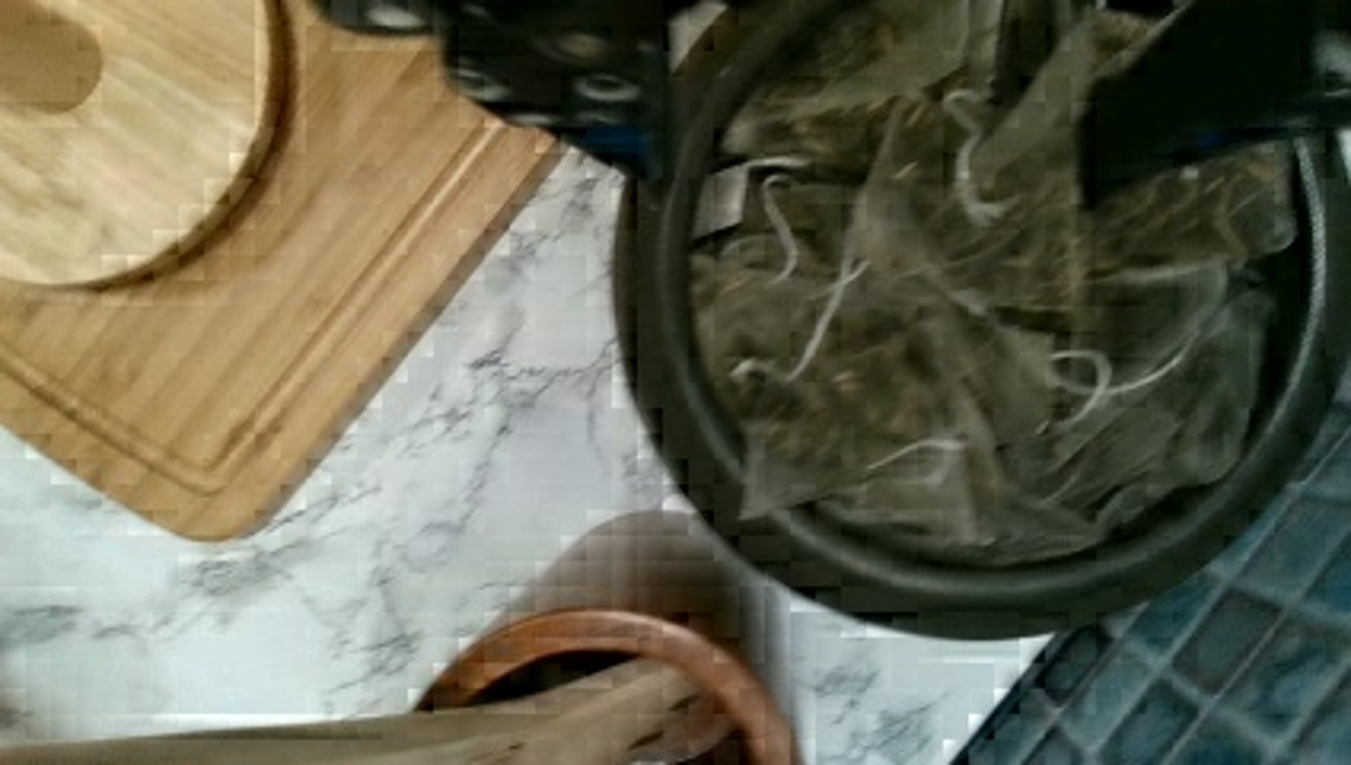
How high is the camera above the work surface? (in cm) 35.1 cm
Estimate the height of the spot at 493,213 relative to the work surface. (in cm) 1.9 cm
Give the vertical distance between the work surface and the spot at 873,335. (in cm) 15.2 cm
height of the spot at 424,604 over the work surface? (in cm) 0.0 cm
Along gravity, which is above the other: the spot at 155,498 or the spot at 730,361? the spot at 730,361
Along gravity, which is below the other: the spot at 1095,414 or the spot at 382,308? the spot at 382,308
